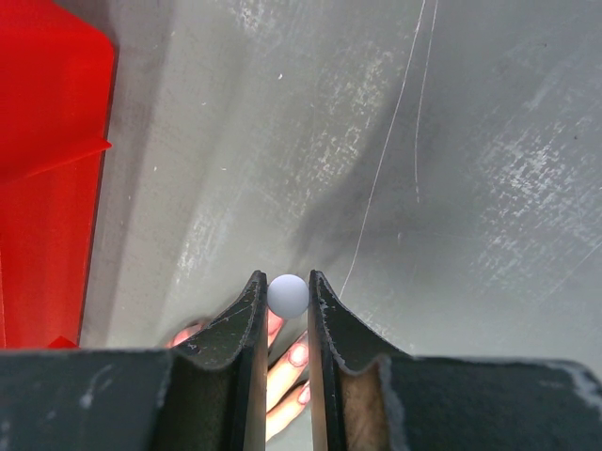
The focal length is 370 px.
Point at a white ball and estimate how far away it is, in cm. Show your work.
Position in the image: (287, 290)
Endpoints: (287, 274), (287, 318)
Size in pixels = 318 - 274 = 44 px
Real size: about 1.6 cm
Depth = focal length * real size / size in pixels = 370 * 1.6 / 44 = 13.5 cm
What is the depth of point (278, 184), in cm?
15.9
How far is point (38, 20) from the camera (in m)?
0.13
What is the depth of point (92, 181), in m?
0.18
